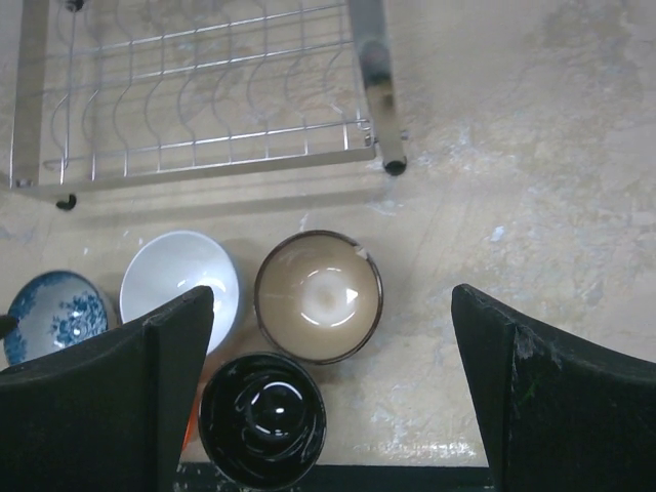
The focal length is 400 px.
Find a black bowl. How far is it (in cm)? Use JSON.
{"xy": [262, 412], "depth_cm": 37.7}
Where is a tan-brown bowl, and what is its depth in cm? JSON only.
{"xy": [318, 282], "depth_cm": 38.9}
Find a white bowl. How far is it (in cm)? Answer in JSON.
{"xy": [180, 260], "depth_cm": 40.3}
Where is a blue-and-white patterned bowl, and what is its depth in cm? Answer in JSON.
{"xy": [59, 310], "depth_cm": 43.2}
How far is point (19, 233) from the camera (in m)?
0.481
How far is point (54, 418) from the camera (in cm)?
6.8
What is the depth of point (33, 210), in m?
0.482
